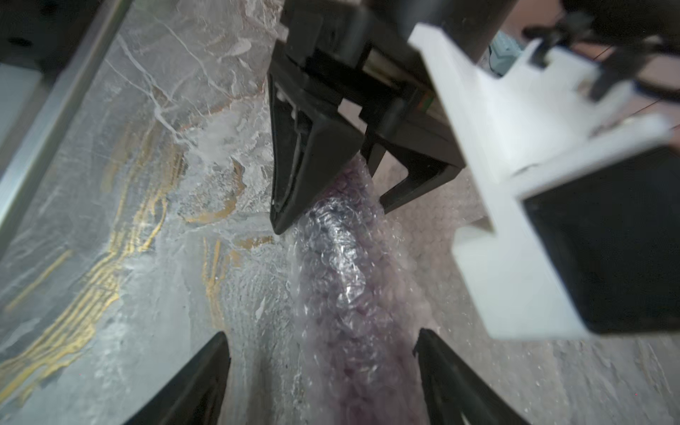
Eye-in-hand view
Query: How distant is the purple bottle near column 350, row 367 from the gripper fingertips in centimeters? Reply in plain English.
Result: Distance from the fingertips to the purple bottle near column 350, row 367: 1.2cm.
